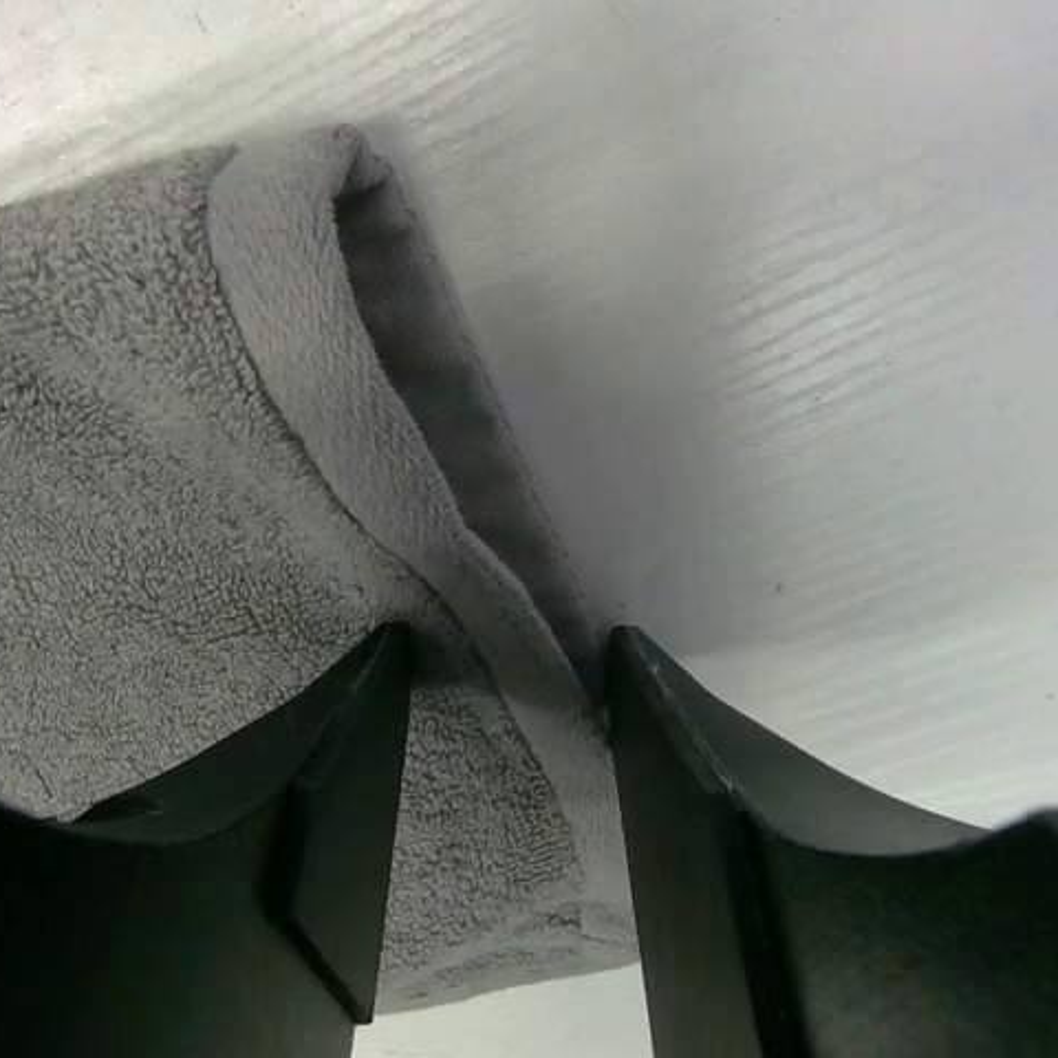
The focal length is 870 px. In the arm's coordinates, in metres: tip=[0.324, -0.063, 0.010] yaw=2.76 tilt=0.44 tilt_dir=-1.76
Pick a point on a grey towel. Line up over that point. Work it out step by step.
Grey towel: pixel (153, 430)
Going straight down, the gripper lands at: (507, 647)
Error right in the image: about -0.051 m
Error up in the image: about 0.041 m
Image right, in the arm's axes = (cos(yaw), sin(yaw)) = (cos(2.76), sin(2.76)) = (-0.928, 0.372)
Image up, in the arm's axes = (-sin(yaw), cos(yaw)) = (-0.372, -0.928)
Move = error right * image right + error up * image up = -0.051 * (-0.928, 0.372) + 0.041 * (-0.372, -0.928) = (0.032, -0.057) m
Goal = tip + move = (0.324, -0.063) + (0.032, -0.057) = (0.356, -0.120) m
Distance to move = sqrt(0.032^2 + (-0.057)^2) = 0.065 m
Lined up to begin with (within 0.02 m)? 0.065 >= 0.02, so no
